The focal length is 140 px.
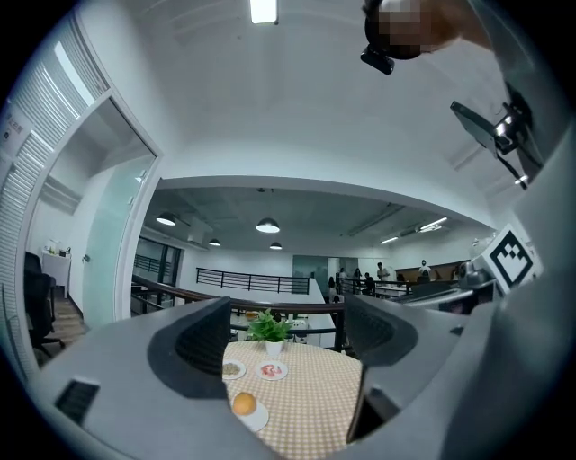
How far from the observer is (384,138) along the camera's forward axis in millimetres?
1686

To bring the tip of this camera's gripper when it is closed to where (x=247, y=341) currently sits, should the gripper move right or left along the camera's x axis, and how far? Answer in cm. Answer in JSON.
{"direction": "left", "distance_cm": 29.1}

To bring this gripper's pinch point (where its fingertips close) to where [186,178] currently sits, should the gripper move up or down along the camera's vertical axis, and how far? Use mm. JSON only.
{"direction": "up", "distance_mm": 675}

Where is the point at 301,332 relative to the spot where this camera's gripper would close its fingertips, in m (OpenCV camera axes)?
(0.098, 0.799, 0.876)

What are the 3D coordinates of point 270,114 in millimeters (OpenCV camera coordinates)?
(-273, -1796, 1690)

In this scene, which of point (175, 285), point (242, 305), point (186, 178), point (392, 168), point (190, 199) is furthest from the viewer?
point (175, 285)

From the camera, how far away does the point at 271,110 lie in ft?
5.618

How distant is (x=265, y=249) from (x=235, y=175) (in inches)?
233.56

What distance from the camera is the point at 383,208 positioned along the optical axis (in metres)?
4.522

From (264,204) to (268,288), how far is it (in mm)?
4449

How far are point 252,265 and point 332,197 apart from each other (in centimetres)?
505.2

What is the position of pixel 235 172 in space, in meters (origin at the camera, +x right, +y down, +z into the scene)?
(-0.559, -0.622, 1.319)

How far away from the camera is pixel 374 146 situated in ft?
5.263

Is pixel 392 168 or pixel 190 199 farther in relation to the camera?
pixel 190 199

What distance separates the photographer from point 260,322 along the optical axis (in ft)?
2.108

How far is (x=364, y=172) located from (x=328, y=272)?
6.205 metres

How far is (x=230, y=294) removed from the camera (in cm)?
650.8

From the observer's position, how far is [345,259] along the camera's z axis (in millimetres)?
6818

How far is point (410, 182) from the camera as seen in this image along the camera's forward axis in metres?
1.451

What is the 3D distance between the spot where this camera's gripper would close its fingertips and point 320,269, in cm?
719.6

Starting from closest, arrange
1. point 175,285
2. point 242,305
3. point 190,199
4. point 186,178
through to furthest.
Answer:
1. point 242,305
2. point 186,178
3. point 190,199
4. point 175,285

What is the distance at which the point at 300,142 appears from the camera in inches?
60.17

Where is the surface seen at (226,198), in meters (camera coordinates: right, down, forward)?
(-2.119, -1.151, 4.347)

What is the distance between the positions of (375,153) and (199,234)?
17.884ft

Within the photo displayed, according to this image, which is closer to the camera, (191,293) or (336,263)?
(191,293)

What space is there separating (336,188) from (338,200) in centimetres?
319.7

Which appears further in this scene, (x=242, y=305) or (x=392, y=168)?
(x=392, y=168)
